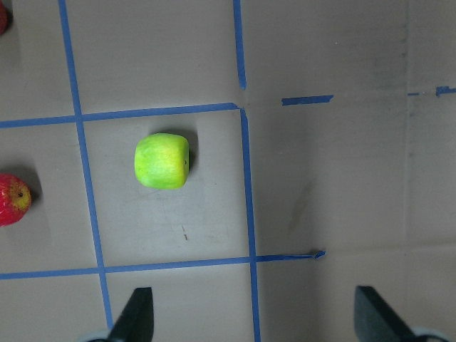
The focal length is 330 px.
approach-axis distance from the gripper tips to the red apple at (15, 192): 29.4 centimetres
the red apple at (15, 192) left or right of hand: left
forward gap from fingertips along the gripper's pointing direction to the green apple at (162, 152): 26.2 centimetres
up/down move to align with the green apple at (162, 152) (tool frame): up by 5.5 centimetres
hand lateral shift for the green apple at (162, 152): left by 9.8 centimetres
